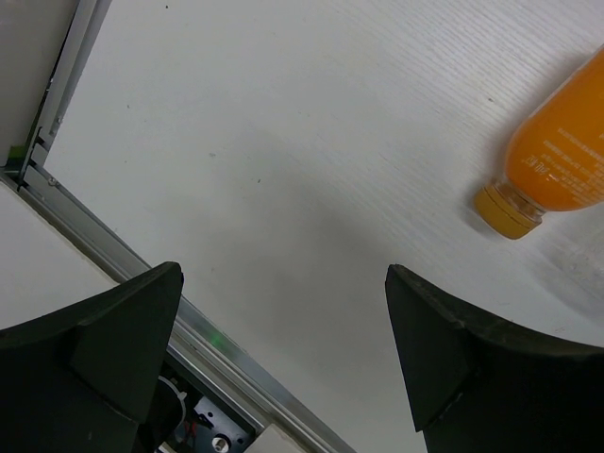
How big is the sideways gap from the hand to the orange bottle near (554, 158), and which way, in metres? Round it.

The left/right gap between the gripper fingers and the orange bottle near (554, 158) measures 0.14 m right.

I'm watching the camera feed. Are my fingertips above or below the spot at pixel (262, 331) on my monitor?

In the photo, the fingertips are above the spot at pixel (262, 331).

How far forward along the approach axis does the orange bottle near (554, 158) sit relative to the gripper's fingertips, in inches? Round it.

Ignoring sideways offset, the orange bottle near (554, 158) is ahead of the fingertips along the tool axis by 3 in.

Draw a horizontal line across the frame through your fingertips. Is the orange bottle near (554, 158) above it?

Yes.

